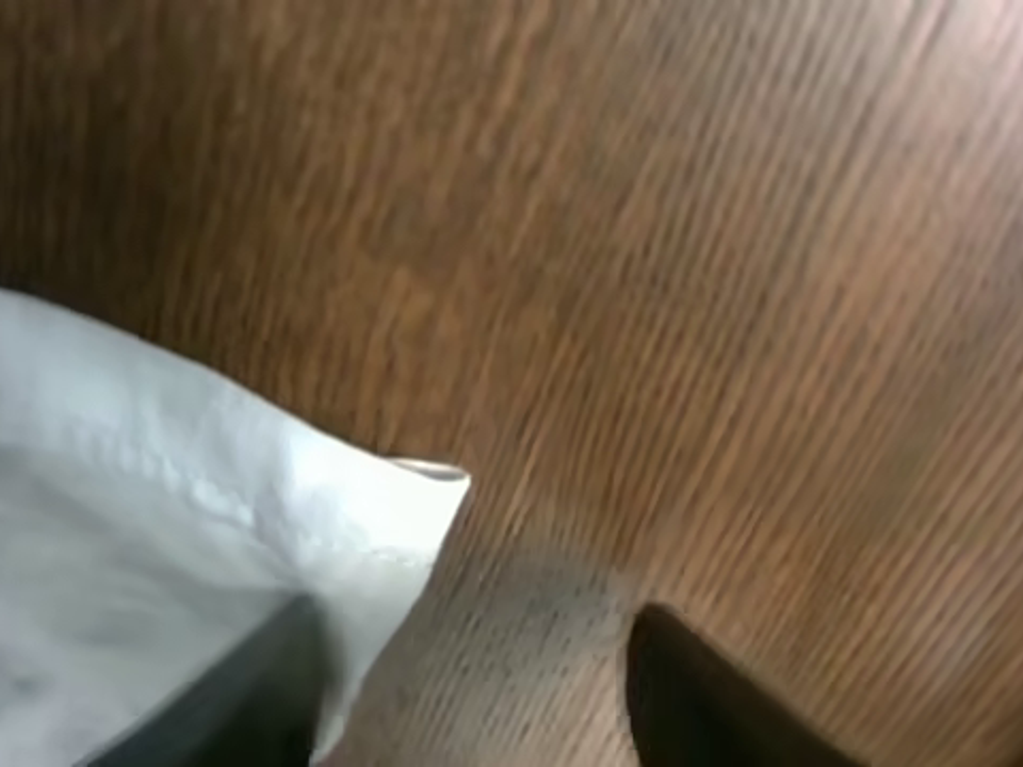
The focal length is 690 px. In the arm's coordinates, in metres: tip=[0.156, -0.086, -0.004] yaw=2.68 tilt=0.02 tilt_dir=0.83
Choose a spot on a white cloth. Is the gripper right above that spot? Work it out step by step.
White cloth: at (69, 508)
Spot straight below the gripper: (472, 588)
Offset right in the image ≈ -0.056 m
Offset up in the image ≈ 0.016 m
Image right, in the arm's axes = (cos(yaw), sin(yaw)) = (cos(2.68), sin(2.68)) = (-0.895, 0.445)
Image up, in the arm's axes = (-sin(yaw), cos(yaw)) = (-0.445, -0.895)
Move = offset right × image right + offset up × image up = -0.056 × (-0.895, 0.445) + 0.016 × (-0.445, -0.895) = (0.043, -0.039) m
Target = tip + move = (0.156, -0.086) + (0.043, -0.039) = (0.199, -0.125) m
Distance to move = √(0.043² + (-0.039)²) = 0.058 m
Lined up (within 0.02 m)? 0.058 ≥ 0.02, so no
